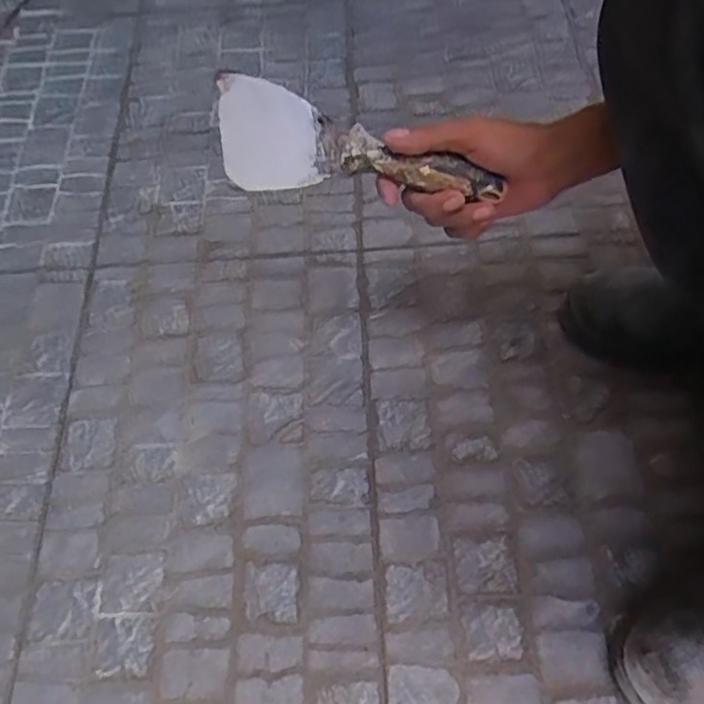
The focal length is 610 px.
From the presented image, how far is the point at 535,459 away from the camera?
21.47 inches

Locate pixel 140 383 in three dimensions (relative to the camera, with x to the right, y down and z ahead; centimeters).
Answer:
(-20.8, 3.1, 59.9)

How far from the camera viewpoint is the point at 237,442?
0.569 m

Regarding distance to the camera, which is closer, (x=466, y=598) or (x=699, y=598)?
(x=699, y=598)

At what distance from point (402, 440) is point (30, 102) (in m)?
0.648

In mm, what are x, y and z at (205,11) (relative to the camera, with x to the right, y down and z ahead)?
(-203, -471, 854)

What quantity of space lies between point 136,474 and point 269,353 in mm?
169

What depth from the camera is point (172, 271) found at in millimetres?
661

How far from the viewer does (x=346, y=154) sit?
434 millimetres

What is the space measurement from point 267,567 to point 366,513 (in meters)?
0.095

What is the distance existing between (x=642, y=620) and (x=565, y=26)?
0.730 meters

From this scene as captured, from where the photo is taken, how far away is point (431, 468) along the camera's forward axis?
0.549m

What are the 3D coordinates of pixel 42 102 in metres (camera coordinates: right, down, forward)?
(-0.395, -0.318, 0.784)

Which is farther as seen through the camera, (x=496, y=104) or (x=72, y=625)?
(x=496, y=104)

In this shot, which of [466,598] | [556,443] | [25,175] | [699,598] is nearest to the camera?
[699,598]

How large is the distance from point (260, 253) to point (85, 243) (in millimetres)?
197

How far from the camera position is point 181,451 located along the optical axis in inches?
22.34

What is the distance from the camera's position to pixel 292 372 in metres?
0.603

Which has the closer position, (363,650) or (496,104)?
(363,650)

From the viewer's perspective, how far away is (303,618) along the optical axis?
49.4 centimetres

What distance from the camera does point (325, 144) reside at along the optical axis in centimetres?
43.9

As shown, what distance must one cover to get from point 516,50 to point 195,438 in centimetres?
64.0

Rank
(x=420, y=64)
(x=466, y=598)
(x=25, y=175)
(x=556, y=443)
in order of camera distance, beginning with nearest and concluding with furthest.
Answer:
(x=466, y=598) < (x=556, y=443) < (x=25, y=175) < (x=420, y=64)
